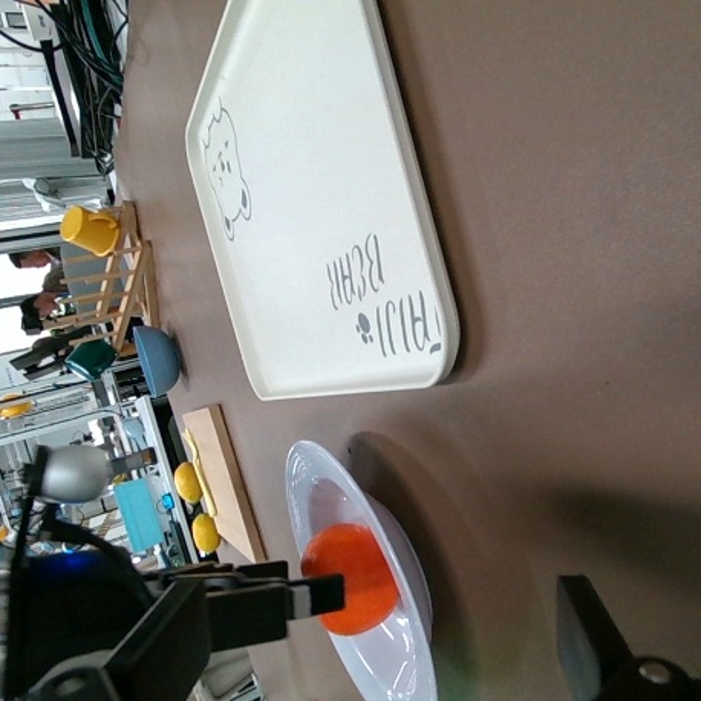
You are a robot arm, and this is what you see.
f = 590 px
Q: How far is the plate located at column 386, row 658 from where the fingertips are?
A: 12.2 inches
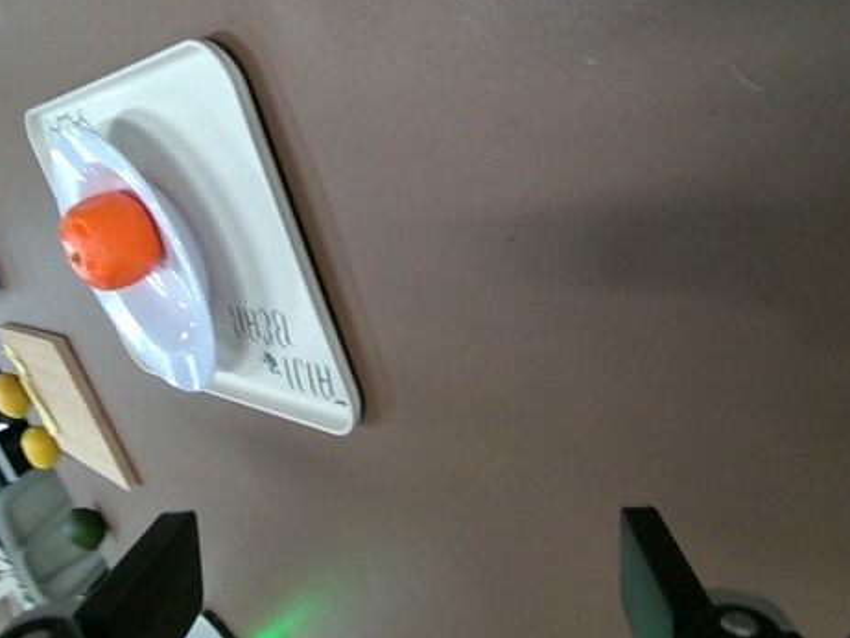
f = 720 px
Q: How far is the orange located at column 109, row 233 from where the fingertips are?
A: 17.2 inches
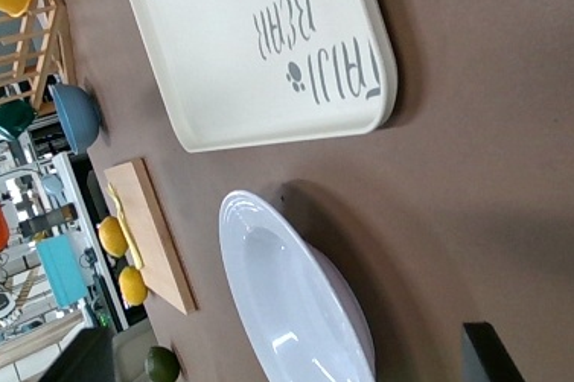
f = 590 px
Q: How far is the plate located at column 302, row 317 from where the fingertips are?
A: 12.5 inches
